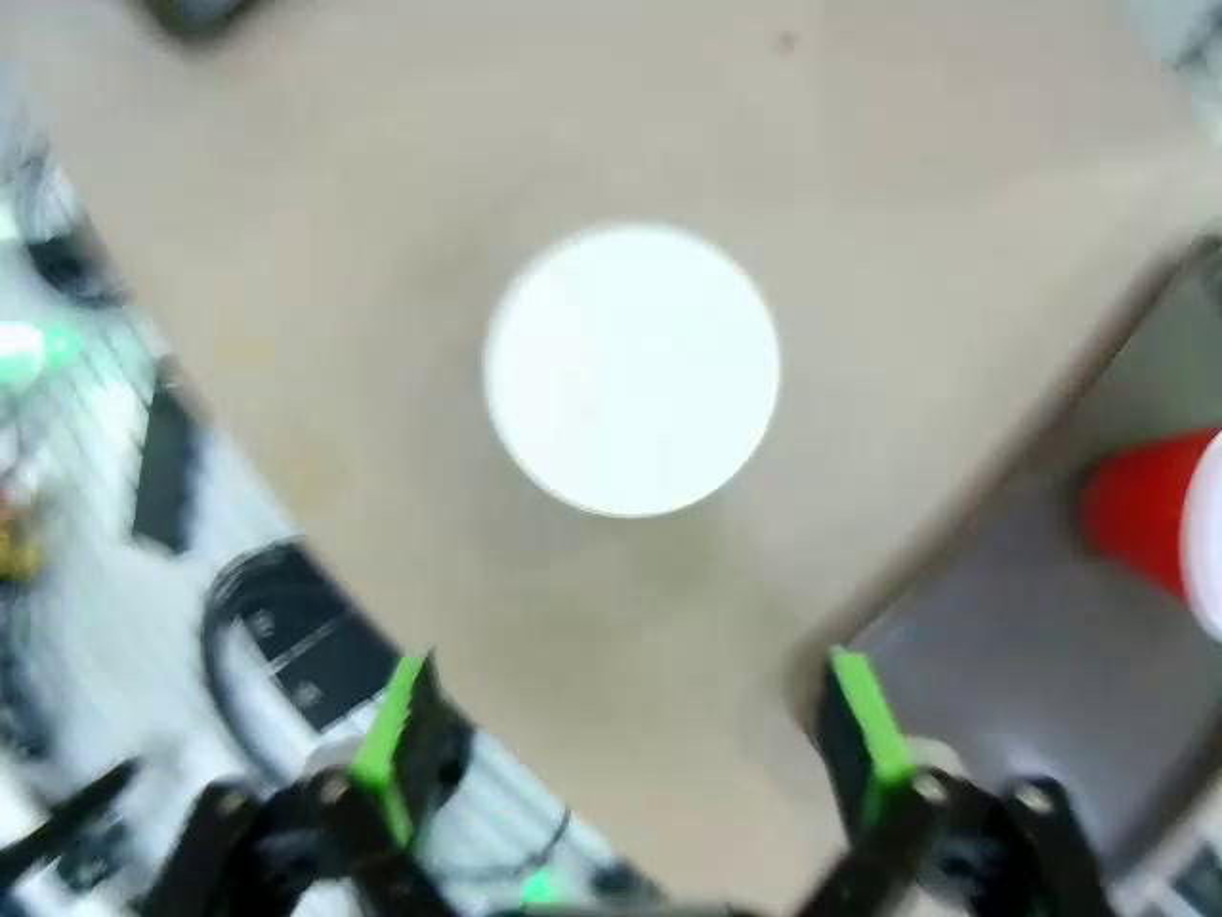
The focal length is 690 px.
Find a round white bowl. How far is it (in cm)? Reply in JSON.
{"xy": [632, 369], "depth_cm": 26.8}
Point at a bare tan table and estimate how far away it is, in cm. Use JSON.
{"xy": [287, 230], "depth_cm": 31.6}
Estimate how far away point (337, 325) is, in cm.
31.8
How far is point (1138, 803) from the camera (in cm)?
31.6
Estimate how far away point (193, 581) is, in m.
0.480
